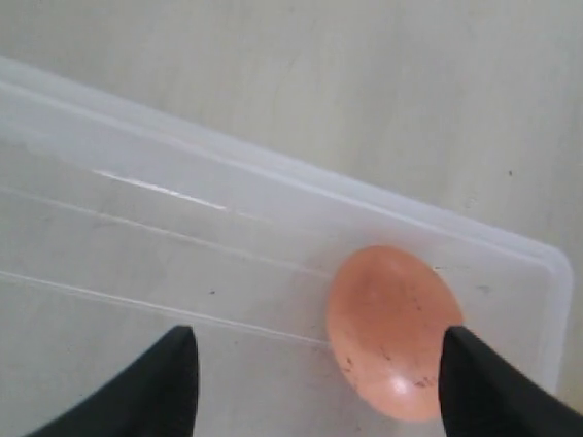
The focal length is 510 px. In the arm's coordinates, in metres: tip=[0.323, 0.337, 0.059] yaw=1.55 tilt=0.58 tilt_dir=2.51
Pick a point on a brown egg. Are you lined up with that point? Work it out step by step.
Brown egg: at (392, 309)
Spot straight below the gripper: (256, 332)
Error right in the picture ≈ 0.033 m
Error up in the picture ≈ 0.011 m
Picture right, in the arm's axes = (cos(yaw), sin(yaw)) = (cos(1.55), sin(1.55)) = (0.021, 1.000)
Picture up, in the arm's axes = (-sin(yaw), cos(yaw)) = (-1.000, 0.021)
Move = error right × picture right + error up × picture up = 0.033 × (0.021, 1.000) + 0.011 × (-1.000, 0.021) = (-0.010, 0.033) m
Goal = tip + move = (0.323, 0.337) + (-0.010, 0.033) = (0.313, 0.370) m
Length of the move = √((-0.010)² + 0.033²) = 0.034 m
Lined up (within 0.02 m)? 0.034 ≥ 0.02, so no
